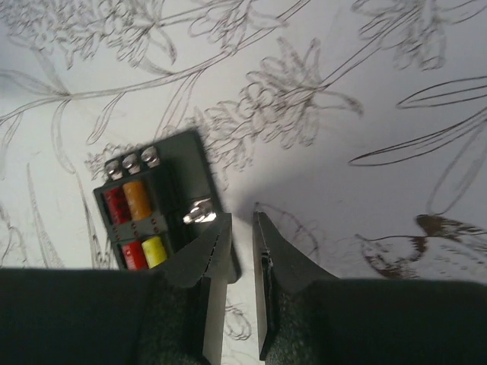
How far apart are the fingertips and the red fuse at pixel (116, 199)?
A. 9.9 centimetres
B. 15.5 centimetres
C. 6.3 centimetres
C
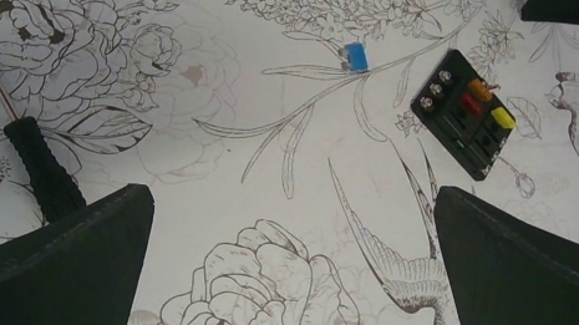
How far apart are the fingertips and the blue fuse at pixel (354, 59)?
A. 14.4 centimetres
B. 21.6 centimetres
B
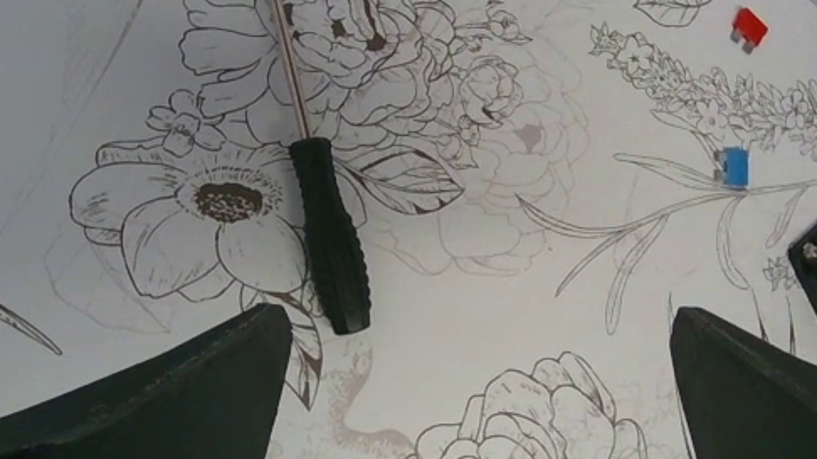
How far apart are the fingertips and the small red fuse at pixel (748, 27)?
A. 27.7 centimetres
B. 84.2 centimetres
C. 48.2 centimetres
A
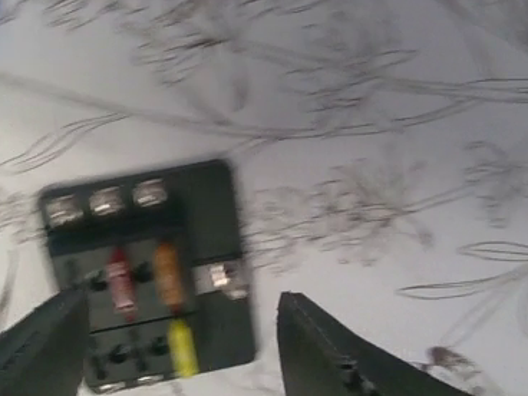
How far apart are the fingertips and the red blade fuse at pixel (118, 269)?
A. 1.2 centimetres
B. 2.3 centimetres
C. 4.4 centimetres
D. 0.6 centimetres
C
